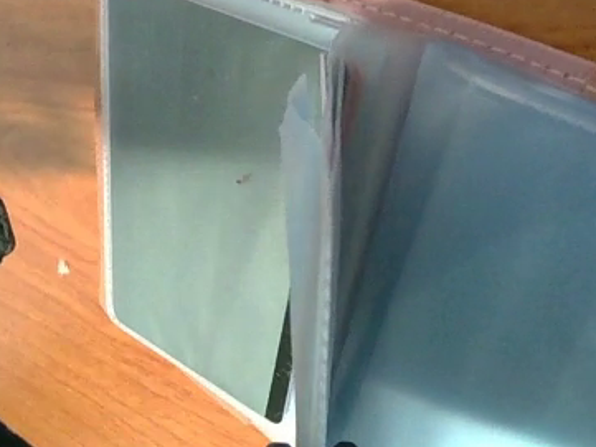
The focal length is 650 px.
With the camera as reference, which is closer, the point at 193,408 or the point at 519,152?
the point at 519,152

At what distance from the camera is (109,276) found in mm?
164

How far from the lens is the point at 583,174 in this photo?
0.277 feet

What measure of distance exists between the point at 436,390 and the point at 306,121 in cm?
5.0

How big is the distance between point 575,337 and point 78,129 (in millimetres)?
133

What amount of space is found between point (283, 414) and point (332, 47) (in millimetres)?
80

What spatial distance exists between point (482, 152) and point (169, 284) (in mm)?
83

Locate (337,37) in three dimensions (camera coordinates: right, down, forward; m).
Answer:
(0.006, -0.028, 0.099)

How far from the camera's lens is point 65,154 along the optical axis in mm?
180

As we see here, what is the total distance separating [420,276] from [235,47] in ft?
0.16

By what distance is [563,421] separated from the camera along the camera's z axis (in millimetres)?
96

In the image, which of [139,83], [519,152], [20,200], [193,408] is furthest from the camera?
[20,200]

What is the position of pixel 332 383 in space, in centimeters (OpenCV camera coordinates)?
(0.7, 3.0, 12.1)

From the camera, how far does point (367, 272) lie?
111mm

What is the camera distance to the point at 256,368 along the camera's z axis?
0.457 feet

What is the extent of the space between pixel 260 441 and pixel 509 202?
98mm

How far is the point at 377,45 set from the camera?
0.317ft

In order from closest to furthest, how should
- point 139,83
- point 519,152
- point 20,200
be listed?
point 519,152, point 139,83, point 20,200

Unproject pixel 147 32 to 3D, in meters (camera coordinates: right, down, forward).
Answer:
(-0.028, -0.036, 0.124)

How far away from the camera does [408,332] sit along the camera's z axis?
0.357 ft

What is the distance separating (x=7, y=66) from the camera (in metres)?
0.19

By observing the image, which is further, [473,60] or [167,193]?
[167,193]
